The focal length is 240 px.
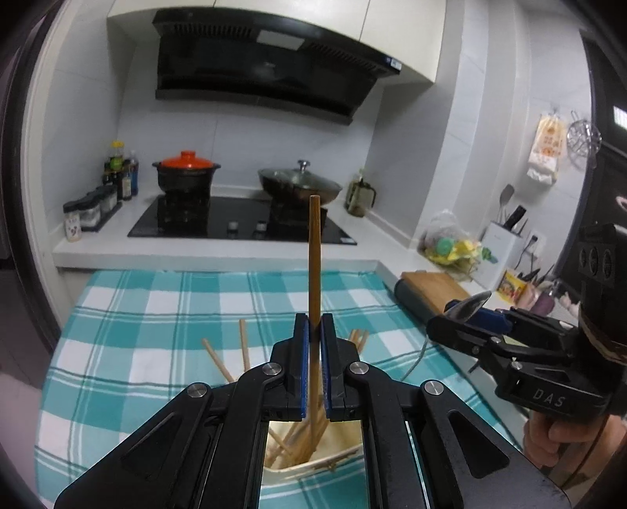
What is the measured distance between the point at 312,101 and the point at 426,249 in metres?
0.784

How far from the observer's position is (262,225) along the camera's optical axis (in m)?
0.741

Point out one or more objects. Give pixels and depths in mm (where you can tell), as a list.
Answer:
- cream utensil holder (313, 466): 173 mm
- brown wooden chopstick (314, 258)

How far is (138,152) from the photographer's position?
0.792 m

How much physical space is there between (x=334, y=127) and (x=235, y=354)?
107.6cm

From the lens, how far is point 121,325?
0.364 m

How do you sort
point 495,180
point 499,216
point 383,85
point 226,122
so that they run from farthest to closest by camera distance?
point 383,85
point 226,122
point 499,216
point 495,180

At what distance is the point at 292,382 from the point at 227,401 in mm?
23

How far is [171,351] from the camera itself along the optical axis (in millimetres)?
363

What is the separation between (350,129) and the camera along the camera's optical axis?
1.086m

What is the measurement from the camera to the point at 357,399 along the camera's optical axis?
67mm

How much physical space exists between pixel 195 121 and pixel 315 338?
108.5 cm

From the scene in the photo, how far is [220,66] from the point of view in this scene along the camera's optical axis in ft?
2.060

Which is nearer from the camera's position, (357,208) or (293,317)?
(293,317)

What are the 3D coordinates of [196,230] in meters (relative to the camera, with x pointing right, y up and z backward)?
(-0.343, 0.087, -0.663)

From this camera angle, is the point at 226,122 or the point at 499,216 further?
the point at 226,122

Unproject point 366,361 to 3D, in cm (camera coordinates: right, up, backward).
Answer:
(11.1, -20.8, -45.5)

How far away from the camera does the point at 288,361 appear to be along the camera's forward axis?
3.29 inches
